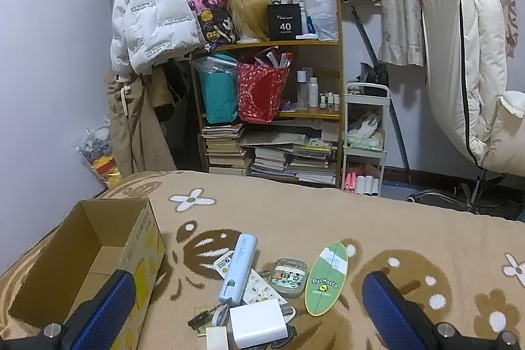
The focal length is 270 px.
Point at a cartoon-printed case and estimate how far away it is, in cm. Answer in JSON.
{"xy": [287, 275], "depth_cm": 36.6}
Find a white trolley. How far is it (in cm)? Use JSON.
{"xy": [364, 142], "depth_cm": 106.1}
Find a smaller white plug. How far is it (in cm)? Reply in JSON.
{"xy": [216, 347], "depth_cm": 26.1}
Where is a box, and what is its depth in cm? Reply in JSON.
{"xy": [90, 275], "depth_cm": 39.5}
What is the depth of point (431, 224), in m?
0.444
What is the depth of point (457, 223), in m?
0.431
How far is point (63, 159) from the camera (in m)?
1.151
